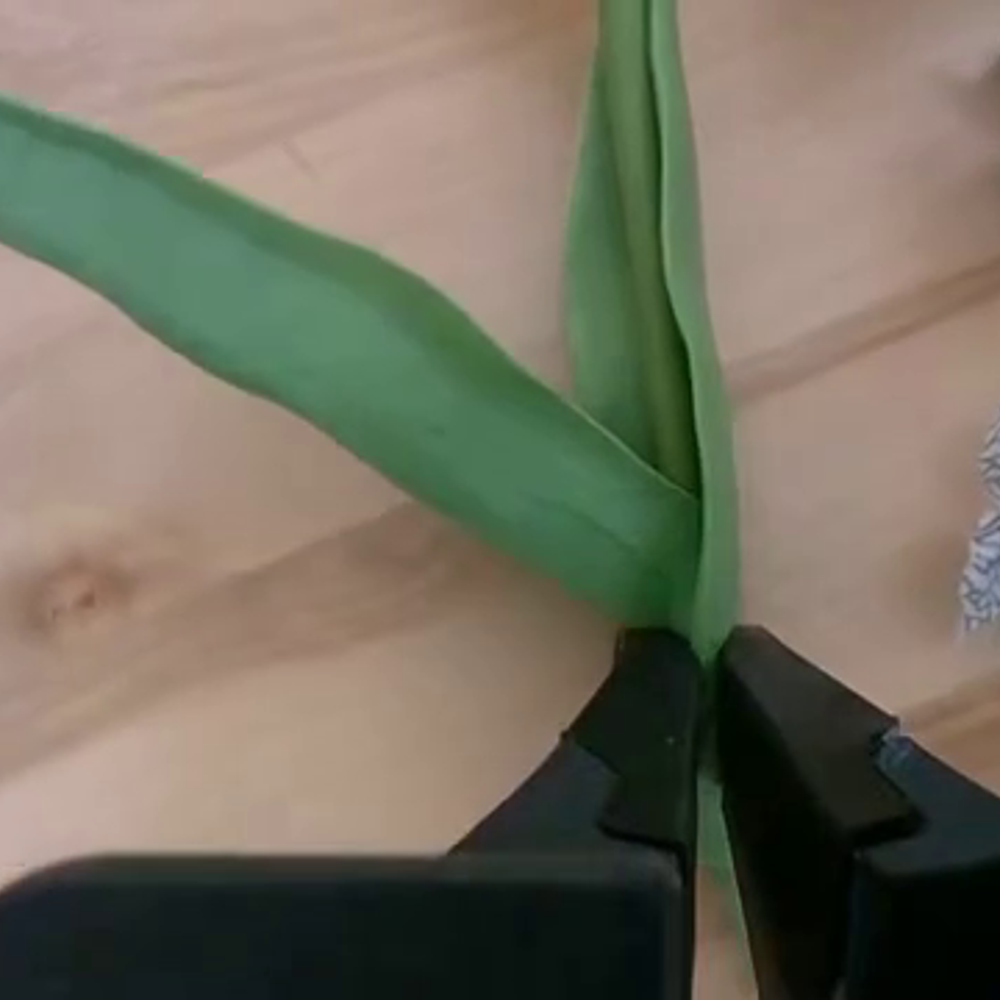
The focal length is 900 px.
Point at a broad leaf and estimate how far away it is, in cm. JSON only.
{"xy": [290, 309], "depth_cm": 10.2}
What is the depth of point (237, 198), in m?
0.10
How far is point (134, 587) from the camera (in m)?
0.11
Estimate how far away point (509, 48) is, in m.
0.11
